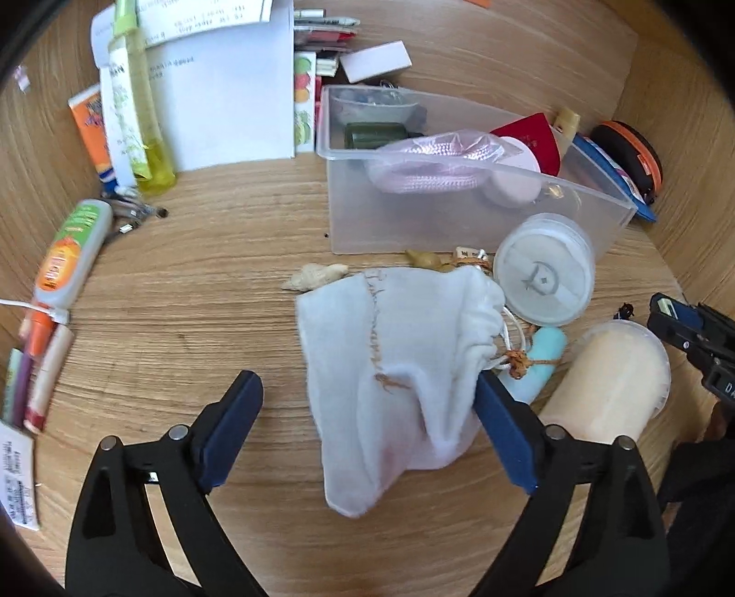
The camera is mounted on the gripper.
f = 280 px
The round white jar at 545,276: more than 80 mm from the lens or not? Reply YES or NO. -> YES
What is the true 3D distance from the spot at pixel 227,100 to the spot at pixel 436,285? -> ~248 mm
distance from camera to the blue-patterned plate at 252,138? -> No blue-patterned plate in view, so I can't say.
